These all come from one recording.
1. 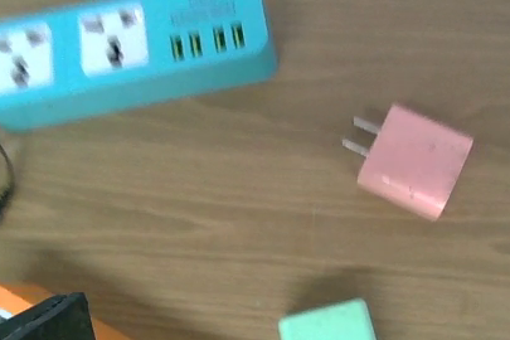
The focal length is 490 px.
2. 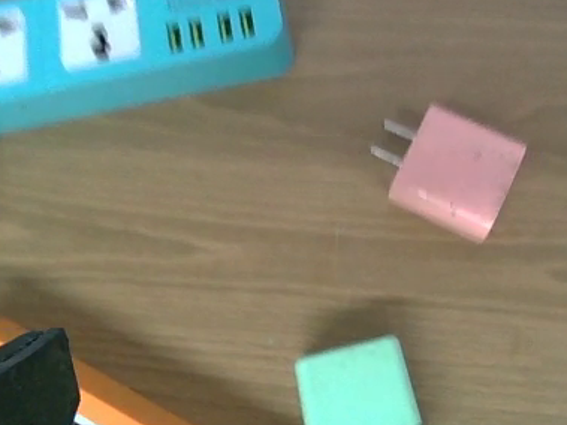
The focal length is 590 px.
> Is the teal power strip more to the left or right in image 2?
left
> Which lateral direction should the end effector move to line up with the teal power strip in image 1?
left
